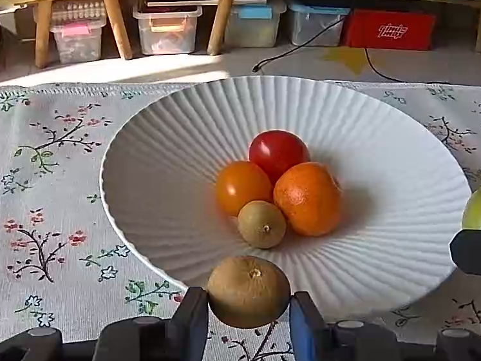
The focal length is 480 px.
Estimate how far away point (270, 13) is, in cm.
117.1
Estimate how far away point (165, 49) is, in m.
1.162
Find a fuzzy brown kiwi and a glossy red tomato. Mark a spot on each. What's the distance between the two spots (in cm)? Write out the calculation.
Fuzzy brown kiwi: pixel (250, 290), depth: about 14.5 cm
Glossy red tomato: pixel (280, 152), depth: about 27.6 cm
Difference across the image: about 5.6 cm
Depth difference = 27.6 - 14.5 = 13.1 cm
Distance = sqrt(difference across the image^2 + depth difference^2) = sqrt(5.6^2 + 13.1^2) = 14.2 cm
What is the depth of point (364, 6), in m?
1.225
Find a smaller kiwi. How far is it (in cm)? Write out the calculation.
Position in the image: (260, 222)
Edges: (243, 207), (279, 243)
Size in the image = sqrt((279 - 243)^2 + (243 - 207)^2) = 51 px
Physical size: about 2.7 cm
Distance = focal length * physical size / size in the image = 480 * 2.7 / 51 = 25.4 cm
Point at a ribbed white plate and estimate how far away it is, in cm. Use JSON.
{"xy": [160, 202], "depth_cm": 25.4}
